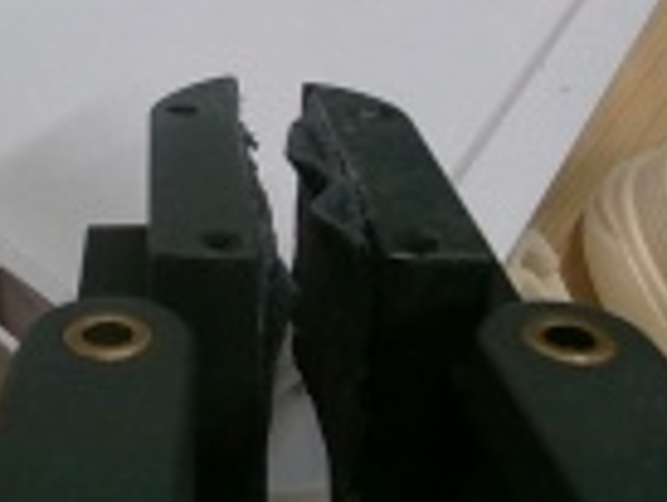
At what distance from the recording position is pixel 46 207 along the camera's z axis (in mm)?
96

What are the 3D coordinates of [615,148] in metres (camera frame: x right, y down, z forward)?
(0.106, -0.040, 0.424)

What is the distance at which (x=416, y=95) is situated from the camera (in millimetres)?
138

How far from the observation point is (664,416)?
0.224 ft

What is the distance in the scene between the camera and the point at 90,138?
0.106m

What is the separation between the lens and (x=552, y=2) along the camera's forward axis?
0.530 feet

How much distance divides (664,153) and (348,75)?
247 millimetres

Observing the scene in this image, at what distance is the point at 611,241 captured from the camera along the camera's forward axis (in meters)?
0.350

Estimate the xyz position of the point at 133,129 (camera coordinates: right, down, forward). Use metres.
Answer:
(-0.021, -0.013, 0.108)

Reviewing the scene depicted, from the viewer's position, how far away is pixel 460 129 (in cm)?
13.7

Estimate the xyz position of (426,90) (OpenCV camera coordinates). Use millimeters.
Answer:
(12, -21, 140)

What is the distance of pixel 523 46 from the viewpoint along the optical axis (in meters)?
0.153

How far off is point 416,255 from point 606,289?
0.283 meters

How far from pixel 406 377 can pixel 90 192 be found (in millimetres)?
35

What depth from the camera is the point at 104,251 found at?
0.286ft
